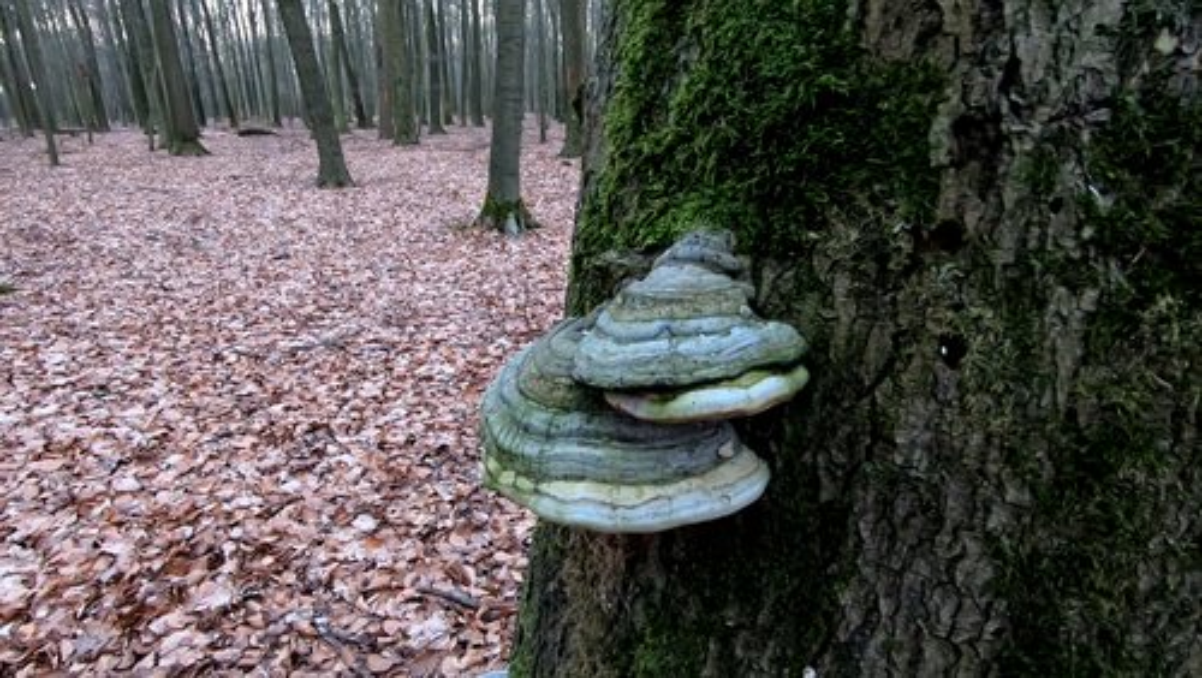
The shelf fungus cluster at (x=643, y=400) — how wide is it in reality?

8.0 in

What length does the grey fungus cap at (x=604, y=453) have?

7.5 in

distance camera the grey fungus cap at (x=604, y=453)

24.4 in

